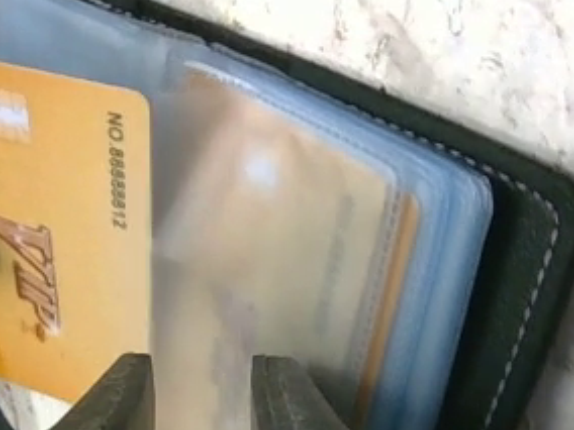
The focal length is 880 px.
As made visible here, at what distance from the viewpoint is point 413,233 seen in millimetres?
126

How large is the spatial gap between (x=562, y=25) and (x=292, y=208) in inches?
2.00

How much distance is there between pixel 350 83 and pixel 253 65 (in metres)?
0.021

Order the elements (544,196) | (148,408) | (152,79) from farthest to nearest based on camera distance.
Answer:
(152,79), (148,408), (544,196)

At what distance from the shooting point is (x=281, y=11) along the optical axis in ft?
0.499

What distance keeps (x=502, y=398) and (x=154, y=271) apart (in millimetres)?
80

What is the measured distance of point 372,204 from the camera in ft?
0.430

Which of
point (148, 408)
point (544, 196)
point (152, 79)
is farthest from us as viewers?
point (152, 79)

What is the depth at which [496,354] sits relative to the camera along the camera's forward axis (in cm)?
12.2

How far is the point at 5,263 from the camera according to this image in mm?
177

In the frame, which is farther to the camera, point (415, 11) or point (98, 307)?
point (98, 307)

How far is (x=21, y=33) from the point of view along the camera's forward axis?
0.193 meters

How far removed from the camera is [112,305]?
0.175 metres

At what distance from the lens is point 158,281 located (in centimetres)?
17.7

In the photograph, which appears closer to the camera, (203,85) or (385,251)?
(385,251)

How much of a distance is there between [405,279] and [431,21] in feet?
0.125

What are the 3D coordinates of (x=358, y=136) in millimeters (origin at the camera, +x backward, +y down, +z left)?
(-132, -12, -10)

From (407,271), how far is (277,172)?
30 mm

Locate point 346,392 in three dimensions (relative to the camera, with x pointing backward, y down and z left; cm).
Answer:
(-14.1, 2.9, -0.9)

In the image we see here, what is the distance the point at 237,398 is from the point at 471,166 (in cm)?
6.9

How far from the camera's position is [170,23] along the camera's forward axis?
0.556 ft

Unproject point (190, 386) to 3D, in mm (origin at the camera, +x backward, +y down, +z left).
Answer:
(-175, 35, 20)

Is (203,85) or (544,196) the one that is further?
(203,85)
